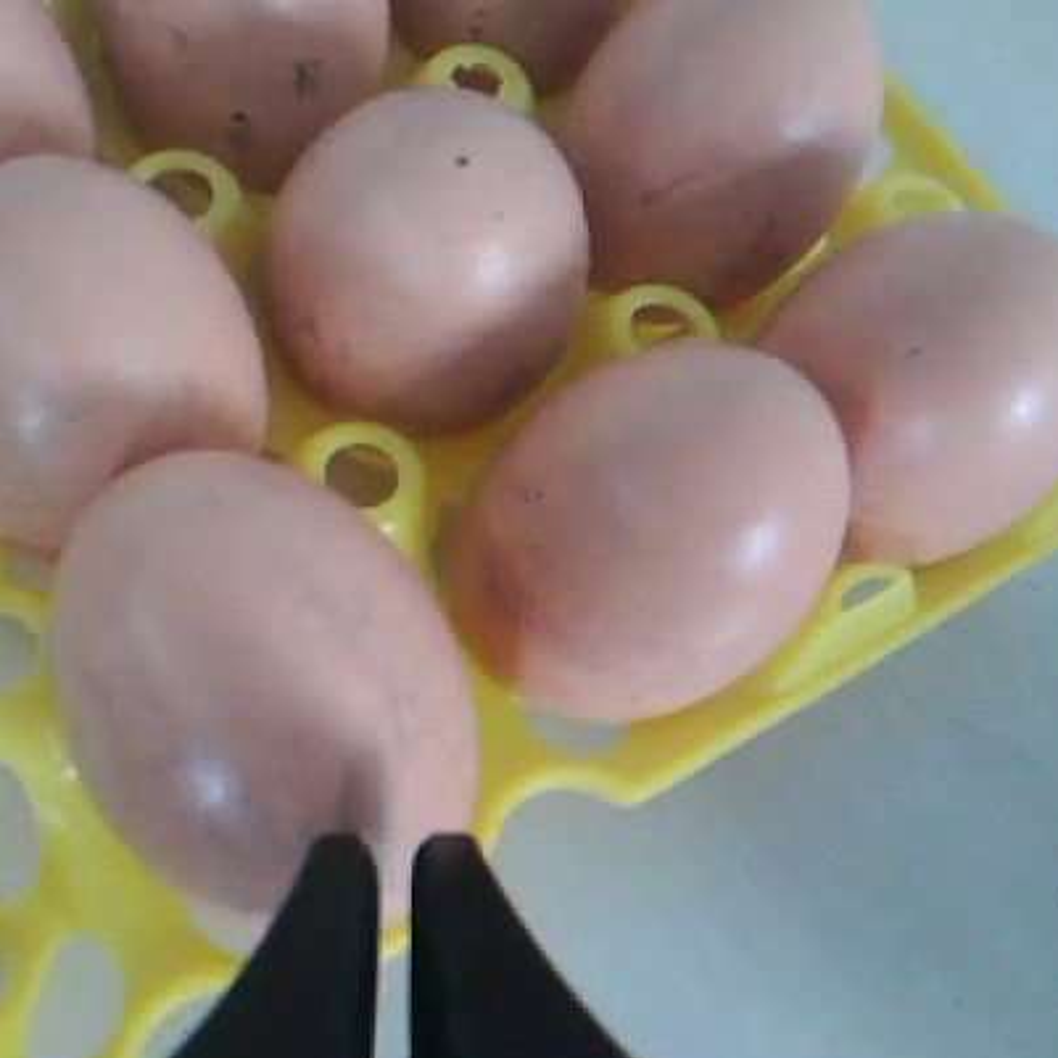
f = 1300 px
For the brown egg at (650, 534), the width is 5.0 cm.
